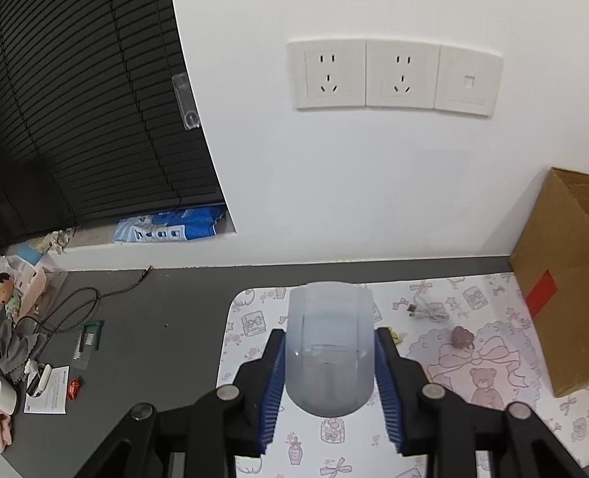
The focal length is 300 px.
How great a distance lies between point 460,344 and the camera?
36.2 centimetres

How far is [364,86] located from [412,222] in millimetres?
235

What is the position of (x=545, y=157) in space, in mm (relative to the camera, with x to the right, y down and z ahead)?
(375, -136, 313)

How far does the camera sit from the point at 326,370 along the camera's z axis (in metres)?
0.107

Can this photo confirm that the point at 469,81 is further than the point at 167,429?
Yes

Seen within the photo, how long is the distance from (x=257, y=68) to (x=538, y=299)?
534 millimetres

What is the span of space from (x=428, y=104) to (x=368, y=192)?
157 mm

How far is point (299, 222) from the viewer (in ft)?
1.531

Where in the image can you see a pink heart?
(461, 335)

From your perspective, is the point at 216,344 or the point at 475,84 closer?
the point at 475,84

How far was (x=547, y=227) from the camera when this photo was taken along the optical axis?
0.332m

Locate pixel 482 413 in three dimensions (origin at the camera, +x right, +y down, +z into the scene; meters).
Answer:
(0.053, 0.050, 0.060)

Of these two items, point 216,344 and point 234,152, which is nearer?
point 234,152

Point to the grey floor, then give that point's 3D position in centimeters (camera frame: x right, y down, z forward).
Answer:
[141,326], at (-29.3, 15.7, 48.3)

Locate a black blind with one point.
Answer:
(60,86)

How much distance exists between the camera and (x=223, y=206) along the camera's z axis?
508 mm

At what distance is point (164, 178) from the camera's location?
471 mm

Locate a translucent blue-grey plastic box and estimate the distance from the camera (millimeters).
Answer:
[329,345], 110 millimeters

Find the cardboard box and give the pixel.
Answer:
(562,288)

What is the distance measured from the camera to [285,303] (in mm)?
478

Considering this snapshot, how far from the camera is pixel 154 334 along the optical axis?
1.537 feet

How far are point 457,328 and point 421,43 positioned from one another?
0.392 metres
